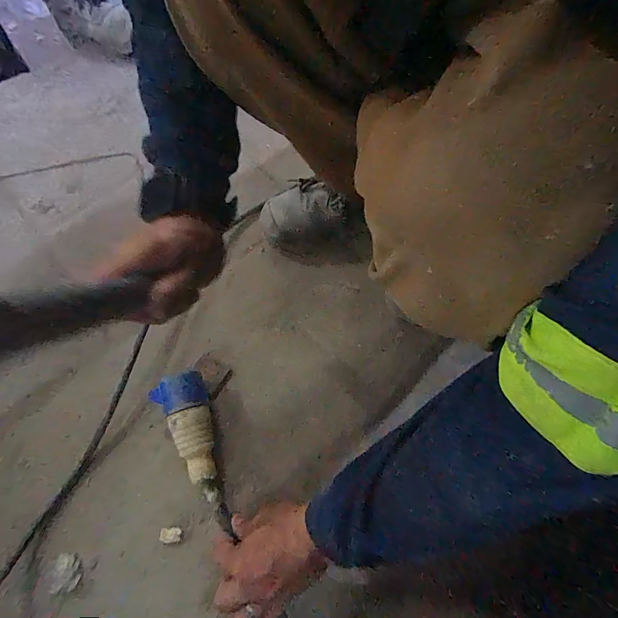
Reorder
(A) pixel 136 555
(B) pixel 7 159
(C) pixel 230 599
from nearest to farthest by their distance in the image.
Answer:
(C) pixel 230 599
(A) pixel 136 555
(B) pixel 7 159

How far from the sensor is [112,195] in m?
0.60

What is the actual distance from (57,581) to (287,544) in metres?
0.26

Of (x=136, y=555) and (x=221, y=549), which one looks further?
(x=136, y=555)

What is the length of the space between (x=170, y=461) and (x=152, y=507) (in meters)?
0.05

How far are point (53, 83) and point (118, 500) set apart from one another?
744mm

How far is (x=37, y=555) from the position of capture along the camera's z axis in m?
0.39

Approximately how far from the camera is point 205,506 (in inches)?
16.10

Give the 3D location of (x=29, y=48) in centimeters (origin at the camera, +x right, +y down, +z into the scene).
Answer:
(-107.5, -100.4, 138.6)

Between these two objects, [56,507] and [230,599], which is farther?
[56,507]

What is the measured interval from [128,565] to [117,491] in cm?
7.8

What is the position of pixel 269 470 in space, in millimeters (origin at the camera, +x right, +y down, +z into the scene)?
(-48, 195, 434)

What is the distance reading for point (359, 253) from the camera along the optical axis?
0.51 m

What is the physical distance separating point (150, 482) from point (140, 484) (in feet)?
0.04

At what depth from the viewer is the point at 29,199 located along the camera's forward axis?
0.59 metres

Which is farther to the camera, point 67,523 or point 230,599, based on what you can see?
point 67,523

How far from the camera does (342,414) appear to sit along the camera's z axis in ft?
1.51

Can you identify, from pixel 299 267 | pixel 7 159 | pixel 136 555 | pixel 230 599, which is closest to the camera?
pixel 230 599

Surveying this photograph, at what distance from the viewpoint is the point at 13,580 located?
0.37 meters

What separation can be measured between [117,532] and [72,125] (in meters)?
0.66

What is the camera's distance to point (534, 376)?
0.16 meters

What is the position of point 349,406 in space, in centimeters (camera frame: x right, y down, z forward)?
(5.2, 12.5, 46.2)

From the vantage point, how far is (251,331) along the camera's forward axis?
1.639ft
